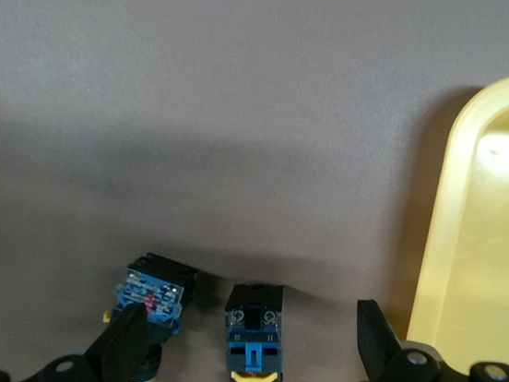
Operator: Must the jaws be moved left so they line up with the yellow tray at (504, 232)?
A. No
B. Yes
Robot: A.
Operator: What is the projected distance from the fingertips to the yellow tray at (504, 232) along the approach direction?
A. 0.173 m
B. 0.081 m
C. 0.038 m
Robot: C.
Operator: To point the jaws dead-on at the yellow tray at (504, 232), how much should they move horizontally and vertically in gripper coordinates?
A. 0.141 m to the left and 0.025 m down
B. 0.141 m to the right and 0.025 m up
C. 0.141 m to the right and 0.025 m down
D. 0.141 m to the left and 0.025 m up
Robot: B.
